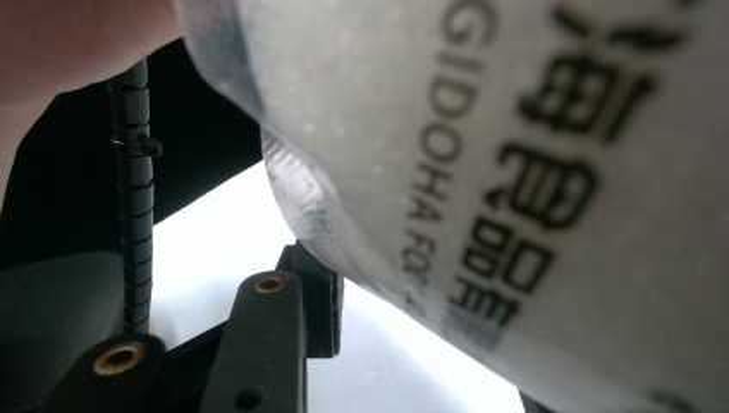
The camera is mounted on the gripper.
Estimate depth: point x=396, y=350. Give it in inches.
8.2 inches
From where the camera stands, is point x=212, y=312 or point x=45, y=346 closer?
Point x=45, y=346
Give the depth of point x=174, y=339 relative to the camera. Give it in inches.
10.1 inches
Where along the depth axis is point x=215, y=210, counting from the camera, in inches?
13.5 inches
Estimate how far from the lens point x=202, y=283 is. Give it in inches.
11.2 inches
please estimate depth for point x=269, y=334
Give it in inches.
2.7 inches
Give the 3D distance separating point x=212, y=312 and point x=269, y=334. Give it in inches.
8.7 inches
